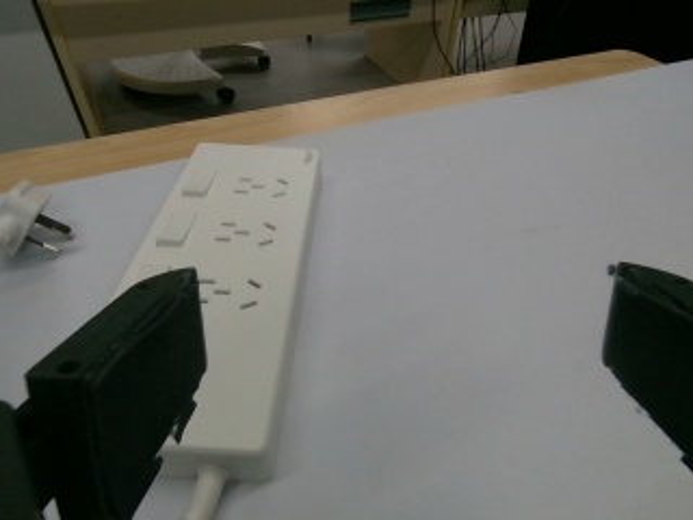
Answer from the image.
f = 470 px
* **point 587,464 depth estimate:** 198 millimeters.
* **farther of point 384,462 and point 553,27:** Point 553,27.
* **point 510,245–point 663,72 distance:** 394 millimeters.
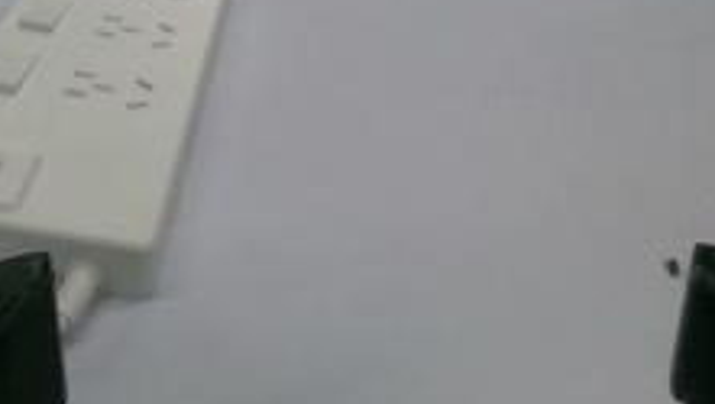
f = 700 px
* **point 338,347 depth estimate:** 234 millimeters.
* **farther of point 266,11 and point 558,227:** Point 266,11.
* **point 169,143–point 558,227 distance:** 167 millimeters.
